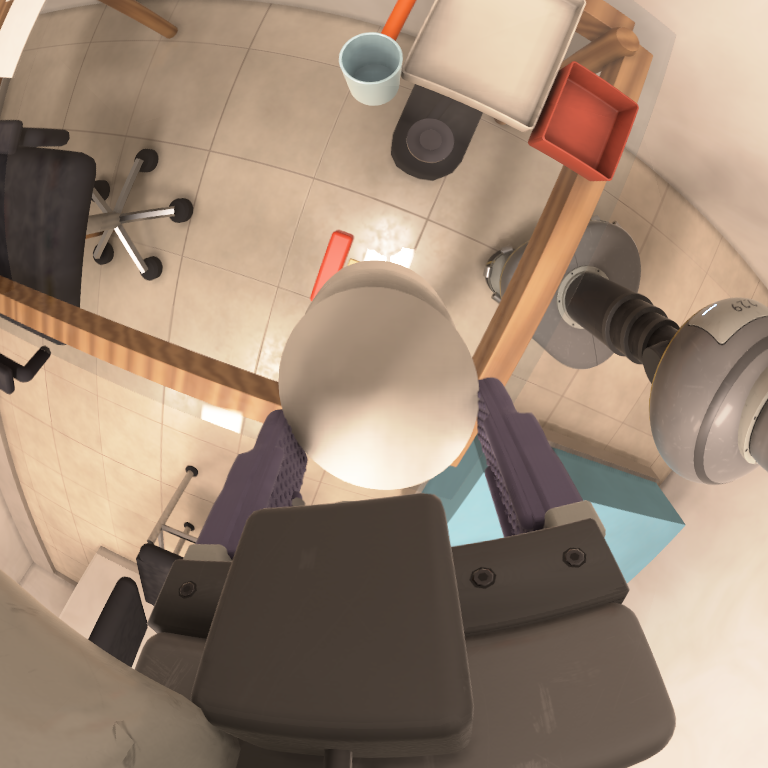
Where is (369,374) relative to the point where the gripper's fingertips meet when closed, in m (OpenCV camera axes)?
(-0.006, -0.020, -0.019)

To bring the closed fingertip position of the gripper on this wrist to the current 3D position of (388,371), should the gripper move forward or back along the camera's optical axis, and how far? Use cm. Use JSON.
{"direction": "back", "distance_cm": 2.0}

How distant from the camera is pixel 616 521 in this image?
1.159 metres

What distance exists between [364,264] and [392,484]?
0.099 metres

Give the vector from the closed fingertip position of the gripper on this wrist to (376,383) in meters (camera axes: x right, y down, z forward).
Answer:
(-0.004, -0.016, -0.017)

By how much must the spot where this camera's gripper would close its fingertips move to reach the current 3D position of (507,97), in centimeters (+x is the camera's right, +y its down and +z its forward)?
(16.0, -38.9, 22.0)

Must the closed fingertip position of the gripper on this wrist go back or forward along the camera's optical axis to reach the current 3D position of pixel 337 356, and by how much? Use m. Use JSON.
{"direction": "back", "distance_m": 0.022}

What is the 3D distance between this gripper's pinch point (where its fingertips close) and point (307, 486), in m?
1.646

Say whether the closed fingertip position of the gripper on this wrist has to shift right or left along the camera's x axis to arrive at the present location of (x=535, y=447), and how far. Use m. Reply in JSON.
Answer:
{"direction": "right", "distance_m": 0.043}

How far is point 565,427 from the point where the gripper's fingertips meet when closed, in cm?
160.3

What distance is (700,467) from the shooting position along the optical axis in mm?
438

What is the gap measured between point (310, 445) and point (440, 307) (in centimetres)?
8.1

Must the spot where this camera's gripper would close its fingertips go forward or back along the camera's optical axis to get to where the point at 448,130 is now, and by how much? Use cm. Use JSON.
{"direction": "forward", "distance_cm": 24.3}

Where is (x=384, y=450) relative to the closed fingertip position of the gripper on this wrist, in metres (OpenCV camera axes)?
(-0.001, 0.011, -0.003)

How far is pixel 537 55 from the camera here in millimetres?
343

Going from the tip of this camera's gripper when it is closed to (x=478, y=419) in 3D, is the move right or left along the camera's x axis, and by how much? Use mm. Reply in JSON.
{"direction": "right", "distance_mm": 37}

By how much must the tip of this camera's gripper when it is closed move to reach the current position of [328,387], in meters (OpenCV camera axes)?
(-0.022, -0.015, -0.017)

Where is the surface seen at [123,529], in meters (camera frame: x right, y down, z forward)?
(-1.714, 0.957, 1.962)

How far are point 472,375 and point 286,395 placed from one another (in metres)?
0.071

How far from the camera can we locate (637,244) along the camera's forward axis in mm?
1162
